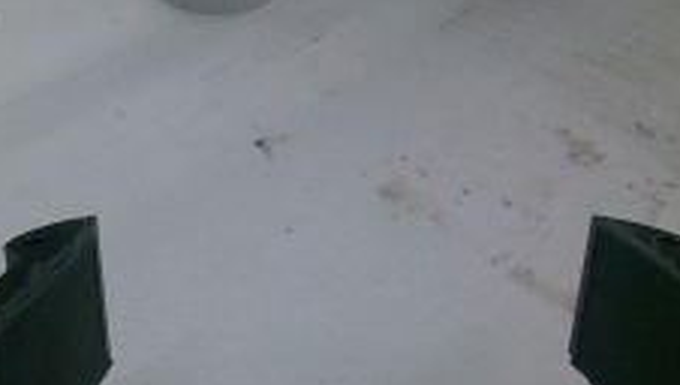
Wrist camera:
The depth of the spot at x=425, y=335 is 19 centimeters.
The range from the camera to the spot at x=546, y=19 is 33 centimeters.
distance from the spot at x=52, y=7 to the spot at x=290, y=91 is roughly 13 centimeters
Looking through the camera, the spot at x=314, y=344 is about 18 centimeters away.
